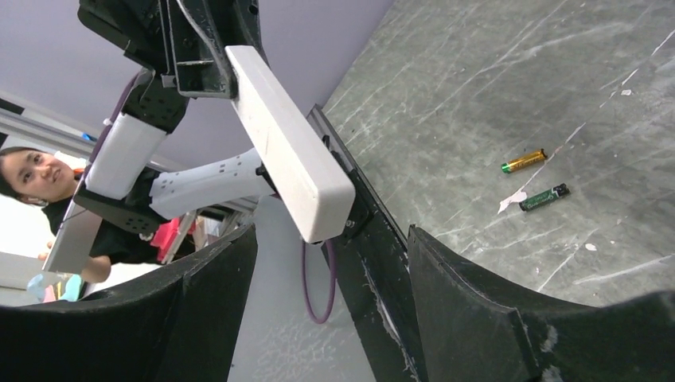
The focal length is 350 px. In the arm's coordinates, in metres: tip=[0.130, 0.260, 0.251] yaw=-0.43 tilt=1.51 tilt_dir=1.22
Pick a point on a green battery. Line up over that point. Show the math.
Green battery: at (544, 198)
Spot straight below the gripper: (566, 322)
Offset right in the picture ≈ 0.020 m, after correcting for the viewing angle (in raw pixels, the point is left of the landing spot)
Offset up in the picture ≈ 0.106 m
Picture right, in the arm's axes = (cos(yaw), sin(yaw)) = (cos(-0.43), sin(-0.43)) = (0.909, -0.417)
Picture up, in the arm's axes = (-sin(yaw), cos(yaw)) = (0.417, 0.909)
Move = offset right * picture right + offset up * picture up = 0.020 * (0.909, -0.417) + 0.106 * (0.417, 0.909) = (0.062, 0.088) m
Target = tip + move = (0.130, 0.260) + (0.062, 0.088) = (0.192, 0.348) m
Distance to move = sqrt(0.062^2 + 0.088^2) = 0.108 m
Lined up to begin with (within 0.02 m)? 0.108 >= 0.02, so no
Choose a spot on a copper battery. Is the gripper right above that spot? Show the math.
Copper battery: at (535, 157)
Spot straight below the gripper: (566, 322)
Offset right in the picture ≈ 0.027 m, after correcting for the viewing angle (in raw pixels, the point is left of the landing spot)
Offset up in the picture ≈ 0.151 m
Picture right, in the arm's axes = (cos(yaw), sin(yaw)) = (cos(-0.43), sin(-0.43)) = (0.909, -0.417)
Picture up, in the arm's axes = (-sin(yaw), cos(yaw)) = (0.417, 0.909)
Move = offset right * picture right + offset up * picture up = 0.027 * (0.909, -0.417) + 0.151 * (0.417, 0.909) = (0.088, 0.126) m
Target = tip + move = (0.130, 0.260) + (0.088, 0.126) = (0.218, 0.386) m
Distance to move = sqrt(0.088^2 + 0.126^2) = 0.154 m
Lined up (within 0.02 m)? 0.154 >= 0.02, so no
